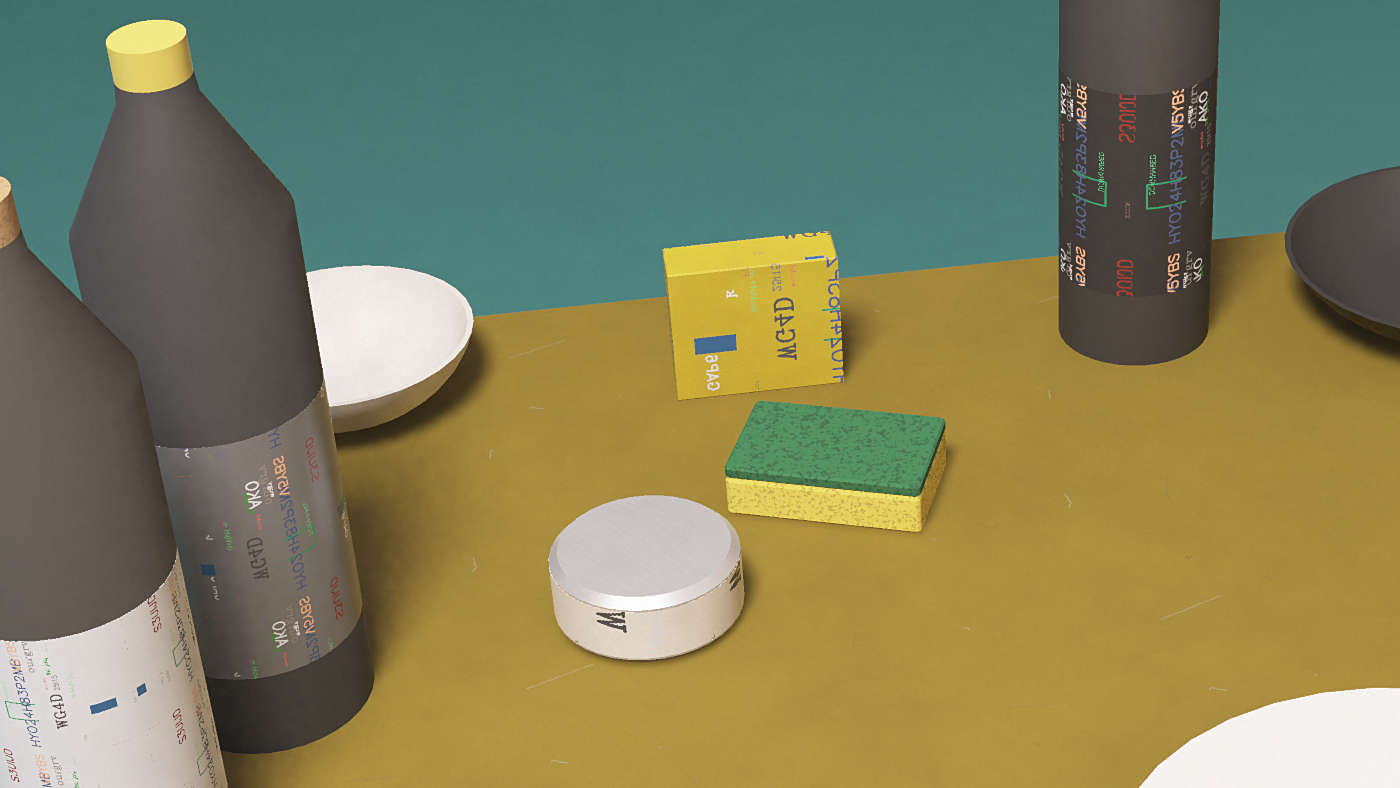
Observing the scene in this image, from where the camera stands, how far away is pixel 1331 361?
133.8 cm

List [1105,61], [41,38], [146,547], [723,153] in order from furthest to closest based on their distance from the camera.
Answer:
[41,38] → [723,153] → [1105,61] → [146,547]

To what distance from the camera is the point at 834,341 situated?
1.34 metres

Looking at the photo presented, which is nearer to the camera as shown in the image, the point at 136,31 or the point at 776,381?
the point at 136,31

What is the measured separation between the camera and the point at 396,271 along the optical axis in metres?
1.41

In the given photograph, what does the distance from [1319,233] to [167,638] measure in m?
0.69

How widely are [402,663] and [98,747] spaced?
21.9cm

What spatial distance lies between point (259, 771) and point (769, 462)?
279 mm

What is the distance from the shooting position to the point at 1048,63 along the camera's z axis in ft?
9.96

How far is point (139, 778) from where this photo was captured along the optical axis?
1.00 metres

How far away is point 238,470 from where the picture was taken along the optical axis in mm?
1062

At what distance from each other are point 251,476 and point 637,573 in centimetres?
18.7

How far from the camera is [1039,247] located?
2.68m

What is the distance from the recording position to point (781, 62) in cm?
308.6

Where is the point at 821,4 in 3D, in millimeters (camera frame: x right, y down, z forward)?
(145, -465, 3214)

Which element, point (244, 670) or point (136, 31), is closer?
point (136, 31)

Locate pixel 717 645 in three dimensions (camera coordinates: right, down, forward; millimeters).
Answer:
(8, 110, 1178)
